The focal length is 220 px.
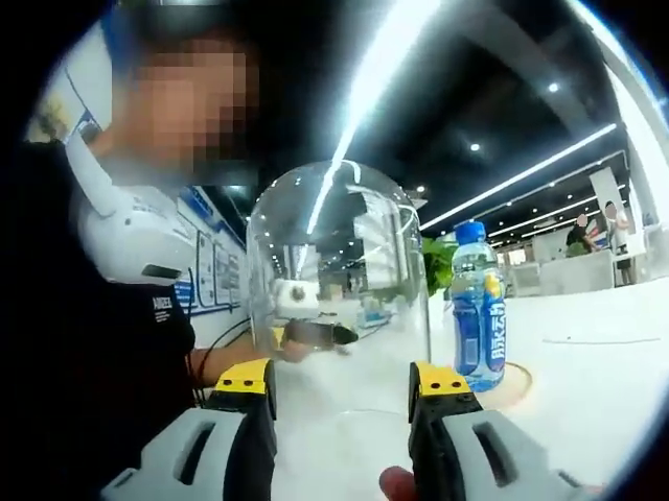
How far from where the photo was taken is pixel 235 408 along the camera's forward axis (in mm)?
60

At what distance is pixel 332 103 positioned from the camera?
6.762 feet

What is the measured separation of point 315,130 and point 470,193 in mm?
3159

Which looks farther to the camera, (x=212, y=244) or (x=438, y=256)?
(x=212, y=244)

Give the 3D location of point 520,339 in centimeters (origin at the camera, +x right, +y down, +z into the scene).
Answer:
(38.7, 18.2, 34.6)

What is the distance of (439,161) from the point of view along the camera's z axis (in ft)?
9.842

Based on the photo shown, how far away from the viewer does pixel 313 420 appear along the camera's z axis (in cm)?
21.5

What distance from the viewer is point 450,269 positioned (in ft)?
1.894

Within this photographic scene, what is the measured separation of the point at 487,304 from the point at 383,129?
9.389ft

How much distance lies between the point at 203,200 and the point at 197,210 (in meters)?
0.313

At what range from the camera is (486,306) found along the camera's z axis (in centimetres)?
20.3

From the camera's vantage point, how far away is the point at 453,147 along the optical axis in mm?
2675

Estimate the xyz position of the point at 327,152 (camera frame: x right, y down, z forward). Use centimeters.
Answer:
(-22.6, -147.4, 288.8)

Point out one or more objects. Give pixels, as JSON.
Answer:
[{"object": "dark shirt", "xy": [94, 344]}, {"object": "clear glass dome cover", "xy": [340, 282]}]

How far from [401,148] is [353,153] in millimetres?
700

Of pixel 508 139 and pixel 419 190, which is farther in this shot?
pixel 419 190

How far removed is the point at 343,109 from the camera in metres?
2.136

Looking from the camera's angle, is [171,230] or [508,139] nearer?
[171,230]
